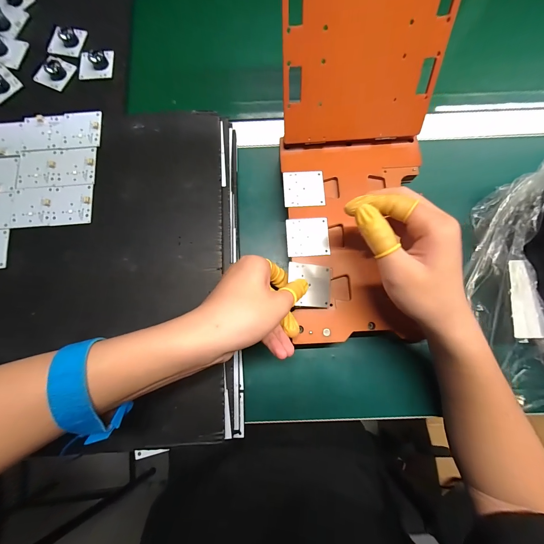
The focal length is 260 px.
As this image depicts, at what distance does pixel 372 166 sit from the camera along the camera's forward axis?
0.31 metres

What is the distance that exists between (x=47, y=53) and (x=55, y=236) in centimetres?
29.0

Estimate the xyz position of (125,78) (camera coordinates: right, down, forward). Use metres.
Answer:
(-0.210, -0.277, 0.368)

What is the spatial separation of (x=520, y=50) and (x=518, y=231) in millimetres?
926

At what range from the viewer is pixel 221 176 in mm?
294

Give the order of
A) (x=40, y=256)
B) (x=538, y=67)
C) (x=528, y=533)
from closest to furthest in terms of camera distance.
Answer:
(x=528, y=533) < (x=40, y=256) < (x=538, y=67)

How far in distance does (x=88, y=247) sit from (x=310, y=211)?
0.806ft

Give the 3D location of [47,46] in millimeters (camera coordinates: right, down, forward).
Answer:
(-315, -316, 360)

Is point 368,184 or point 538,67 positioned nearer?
point 368,184

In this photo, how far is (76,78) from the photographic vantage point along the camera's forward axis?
36.1 centimetres

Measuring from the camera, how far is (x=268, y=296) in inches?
8.17

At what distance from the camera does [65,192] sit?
0.28 m

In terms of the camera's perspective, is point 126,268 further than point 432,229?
Yes

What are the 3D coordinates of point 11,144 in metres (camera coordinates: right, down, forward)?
(-0.298, -0.146, 0.294)

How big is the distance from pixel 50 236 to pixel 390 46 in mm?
397

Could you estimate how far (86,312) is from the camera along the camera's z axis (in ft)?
0.86

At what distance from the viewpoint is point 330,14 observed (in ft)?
0.75

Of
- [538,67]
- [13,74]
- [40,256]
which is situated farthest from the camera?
[538,67]

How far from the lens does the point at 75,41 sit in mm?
361

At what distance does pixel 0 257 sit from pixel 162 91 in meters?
0.30

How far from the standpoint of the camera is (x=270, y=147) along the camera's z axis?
0.36 m

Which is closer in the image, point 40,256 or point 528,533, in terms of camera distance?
point 528,533

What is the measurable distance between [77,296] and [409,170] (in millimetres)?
398
